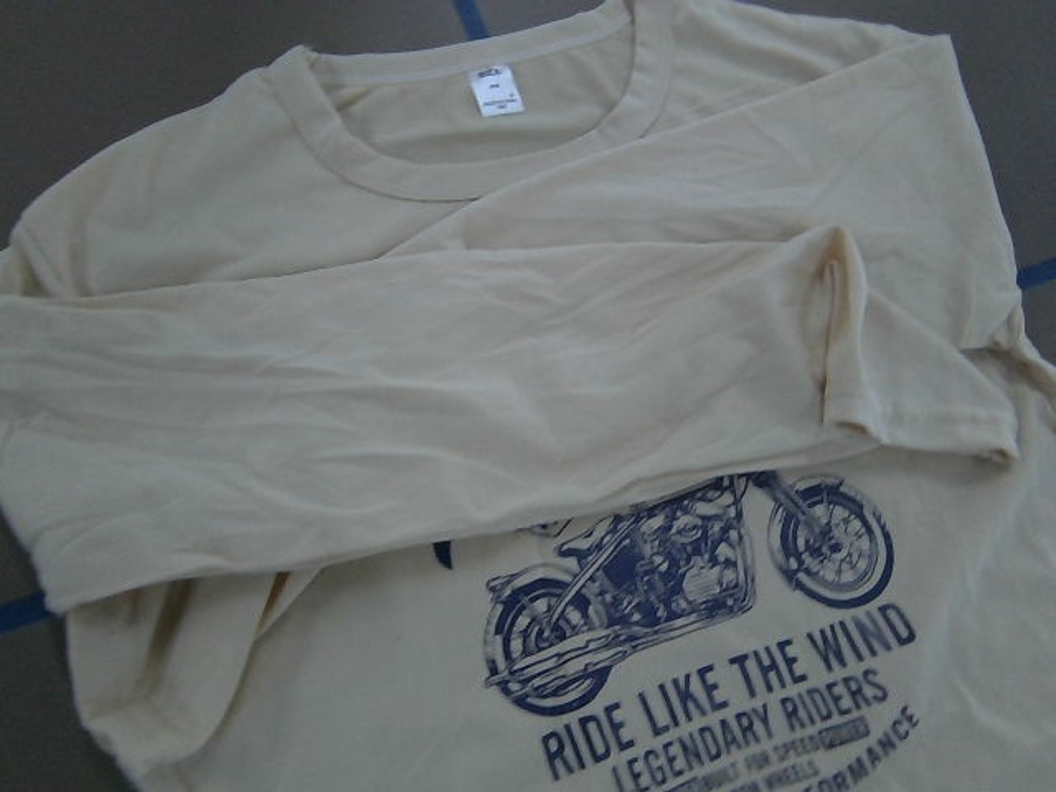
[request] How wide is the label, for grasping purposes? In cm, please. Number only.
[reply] 2.0
